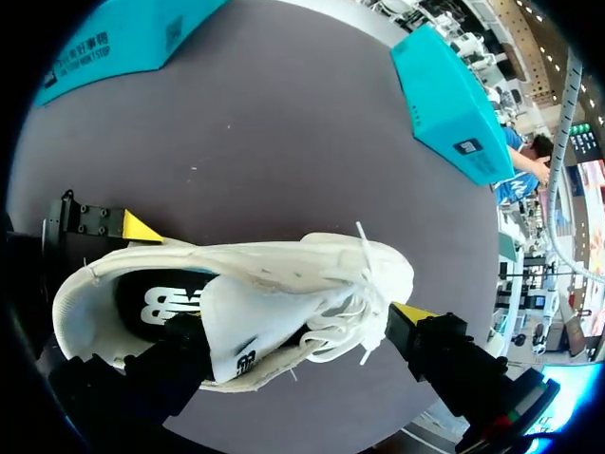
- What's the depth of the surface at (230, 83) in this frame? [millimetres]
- approximately 178 mm
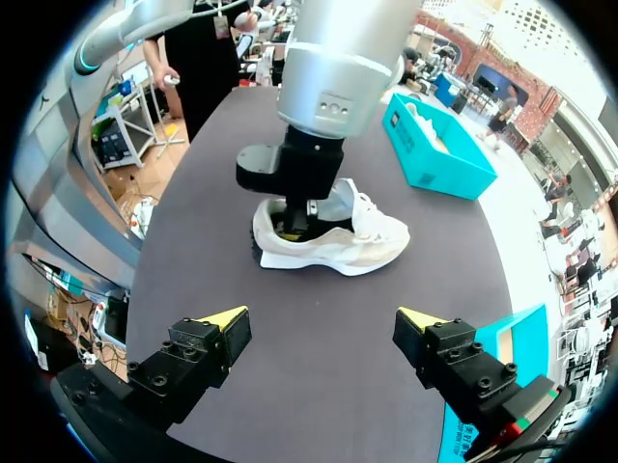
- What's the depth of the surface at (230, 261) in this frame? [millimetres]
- approximately 340 mm
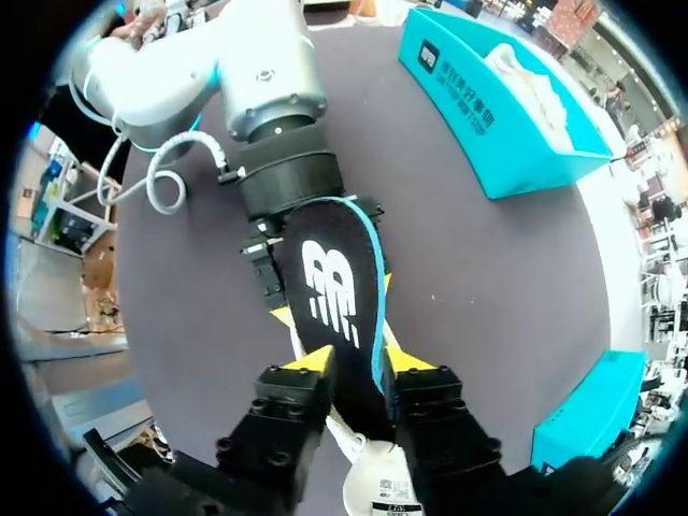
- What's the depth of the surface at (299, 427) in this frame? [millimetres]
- approximately 63 mm
